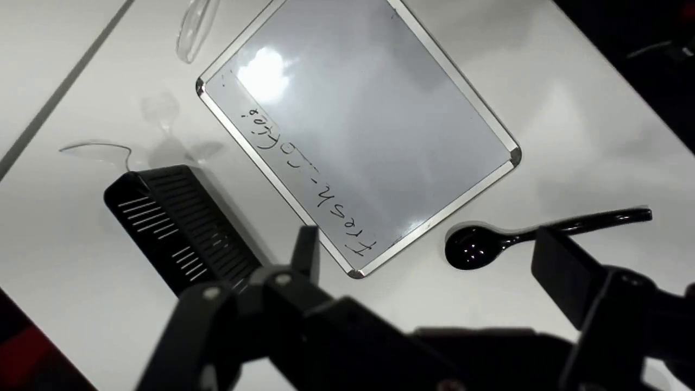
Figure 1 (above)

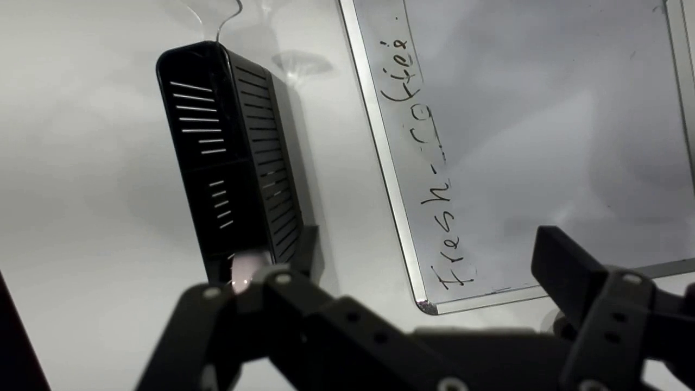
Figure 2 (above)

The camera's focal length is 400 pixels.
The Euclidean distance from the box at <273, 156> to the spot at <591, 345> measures 320 millimetres.
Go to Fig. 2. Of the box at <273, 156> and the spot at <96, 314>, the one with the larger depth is the spot at <96, 314>.
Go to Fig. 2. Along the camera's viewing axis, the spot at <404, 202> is 403 millimetres out.
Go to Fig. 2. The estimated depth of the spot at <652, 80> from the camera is 352 millimetres.
